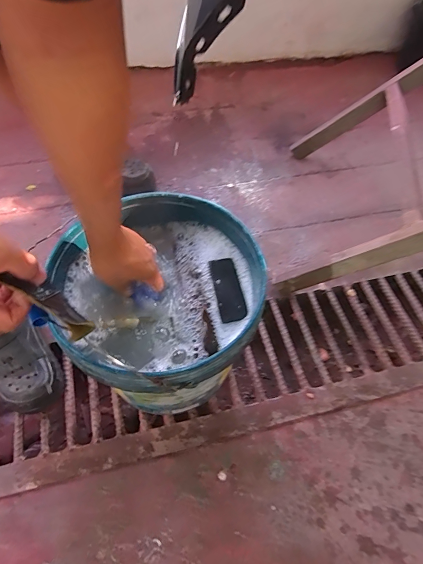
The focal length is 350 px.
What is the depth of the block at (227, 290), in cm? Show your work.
Edges: (221, 259), (235, 321)
Real size ≈ 10.1 cm
Size in the image = sqrt((235 - 221)^2 + (321 - 259)^2) = 64 px
Depth = focal length * real size / size in the image = 350 * 10.1 / 64 = 55.2 cm
